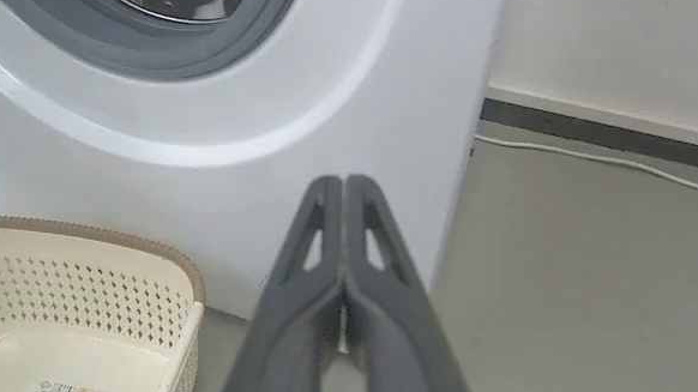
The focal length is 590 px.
The depth of the point at [110, 20] is 21.0 inches.
The depth of the point at [154, 73] is 19.4 inches.
The depth of the point at [531, 337] is 28.1 inches.
The depth of the point at [88, 285] is 24.5 inches.
The depth of the point at [78, 344] is 25.6 inches.
